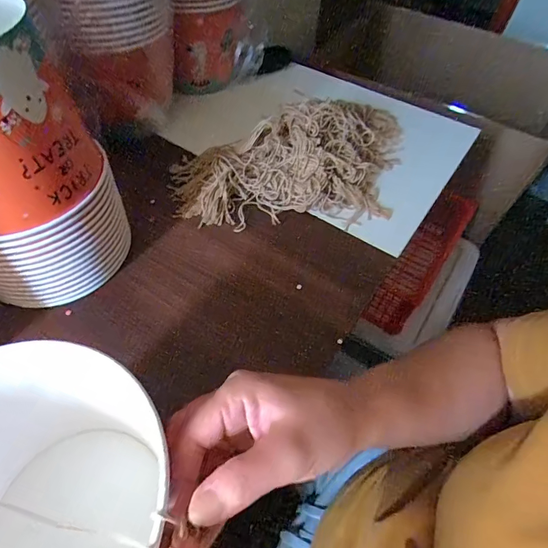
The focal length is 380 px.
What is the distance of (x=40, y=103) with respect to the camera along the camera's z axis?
0.272 metres

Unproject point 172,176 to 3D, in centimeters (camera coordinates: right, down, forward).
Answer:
(-14.2, -13.7, 52.2)

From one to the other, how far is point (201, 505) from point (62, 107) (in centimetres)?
30.6

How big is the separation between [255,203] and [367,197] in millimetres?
152

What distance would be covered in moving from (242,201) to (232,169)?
0.043 m

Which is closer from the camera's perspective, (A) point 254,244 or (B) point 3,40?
(B) point 3,40

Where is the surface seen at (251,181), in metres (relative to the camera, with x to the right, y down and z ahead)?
(-0.031, -0.124, 0.504)

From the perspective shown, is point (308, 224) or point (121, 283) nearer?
point (121, 283)

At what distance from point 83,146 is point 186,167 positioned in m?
0.196

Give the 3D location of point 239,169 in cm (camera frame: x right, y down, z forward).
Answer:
(-4.7, -14.0, 50.5)

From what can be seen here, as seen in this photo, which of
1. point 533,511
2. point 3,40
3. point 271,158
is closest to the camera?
point 533,511

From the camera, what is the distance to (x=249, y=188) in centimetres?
50.4

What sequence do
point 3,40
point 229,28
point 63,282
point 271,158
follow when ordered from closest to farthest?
point 3,40, point 63,282, point 271,158, point 229,28

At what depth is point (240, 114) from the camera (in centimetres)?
70.4

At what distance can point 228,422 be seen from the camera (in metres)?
0.212

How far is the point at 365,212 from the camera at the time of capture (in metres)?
0.507

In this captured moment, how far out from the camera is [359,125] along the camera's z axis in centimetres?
56.4

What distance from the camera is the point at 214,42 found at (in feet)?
1.971

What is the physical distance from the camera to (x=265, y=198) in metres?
0.500

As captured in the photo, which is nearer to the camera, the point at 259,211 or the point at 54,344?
the point at 54,344

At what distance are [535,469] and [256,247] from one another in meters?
0.327

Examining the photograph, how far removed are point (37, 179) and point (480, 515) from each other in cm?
37.9

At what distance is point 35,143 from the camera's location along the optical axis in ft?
0.910
